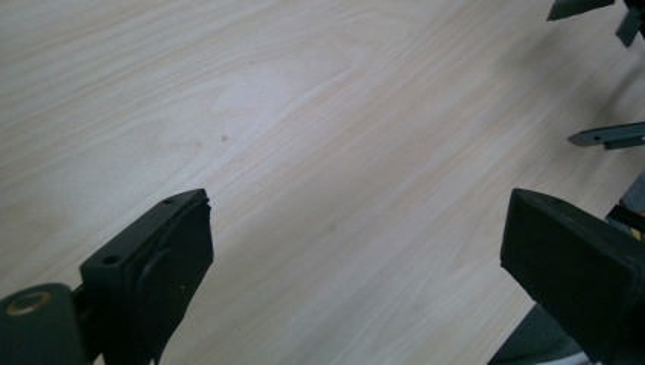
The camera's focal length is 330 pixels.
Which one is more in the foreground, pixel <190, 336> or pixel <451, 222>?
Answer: Pixel <190, 336>.
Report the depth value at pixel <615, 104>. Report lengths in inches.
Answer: 12.5 inches.
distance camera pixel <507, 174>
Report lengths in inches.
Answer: 10.3 inches.
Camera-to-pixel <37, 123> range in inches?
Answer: 6.4 inches.
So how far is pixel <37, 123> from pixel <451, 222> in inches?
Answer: 10.0 inches.
